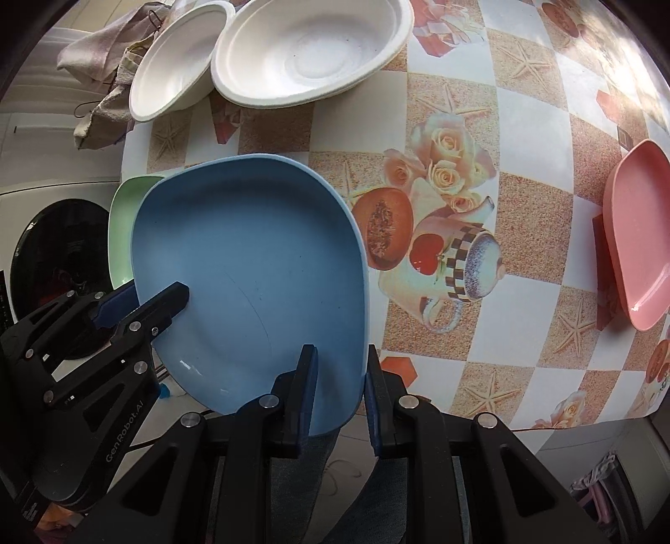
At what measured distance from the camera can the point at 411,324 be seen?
195 mm

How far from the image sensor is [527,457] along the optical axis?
43 mm

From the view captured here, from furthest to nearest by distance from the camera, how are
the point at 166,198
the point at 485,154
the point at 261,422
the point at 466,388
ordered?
the point at 466,388, the point at 485,154, the point at 166,198, the point at 261,422

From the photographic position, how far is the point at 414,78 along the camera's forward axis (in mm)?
138

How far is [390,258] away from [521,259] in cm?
10.3

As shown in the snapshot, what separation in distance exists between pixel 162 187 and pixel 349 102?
140mm

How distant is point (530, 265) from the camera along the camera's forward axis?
0.519 feet

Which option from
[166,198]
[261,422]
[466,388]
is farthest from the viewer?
[466,388]

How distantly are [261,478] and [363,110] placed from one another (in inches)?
8.15

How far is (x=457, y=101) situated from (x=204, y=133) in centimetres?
21.8

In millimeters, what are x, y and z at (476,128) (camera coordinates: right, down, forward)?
(100, -113, 140)

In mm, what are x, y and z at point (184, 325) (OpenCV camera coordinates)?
(-95, 25, 140)

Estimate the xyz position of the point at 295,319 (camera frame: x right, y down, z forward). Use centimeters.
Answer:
(-2.1, 1.7, 13.0)

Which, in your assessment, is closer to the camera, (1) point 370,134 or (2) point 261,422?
(2) point 261,422

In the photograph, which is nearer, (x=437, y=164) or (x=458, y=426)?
(x=458, y=426)

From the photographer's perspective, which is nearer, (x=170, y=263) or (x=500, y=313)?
(x=170, y=263)

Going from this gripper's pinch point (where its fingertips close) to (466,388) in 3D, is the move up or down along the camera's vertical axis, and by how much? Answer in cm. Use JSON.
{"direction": "down", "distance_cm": 5.5}

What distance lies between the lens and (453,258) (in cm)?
17.3

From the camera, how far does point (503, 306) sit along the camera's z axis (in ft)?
0.564

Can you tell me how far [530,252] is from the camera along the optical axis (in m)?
0.156

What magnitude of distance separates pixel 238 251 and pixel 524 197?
0.197m

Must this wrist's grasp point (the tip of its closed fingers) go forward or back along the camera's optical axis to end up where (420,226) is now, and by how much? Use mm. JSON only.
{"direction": "forward", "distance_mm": 43}

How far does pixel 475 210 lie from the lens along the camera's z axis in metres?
0.159

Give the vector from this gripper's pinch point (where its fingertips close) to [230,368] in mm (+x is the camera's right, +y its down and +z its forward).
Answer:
(-67, 15, 16)

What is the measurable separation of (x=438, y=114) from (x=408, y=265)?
11.6 cm

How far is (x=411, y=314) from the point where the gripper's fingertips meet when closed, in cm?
8.6

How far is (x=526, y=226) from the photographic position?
152 millimetres
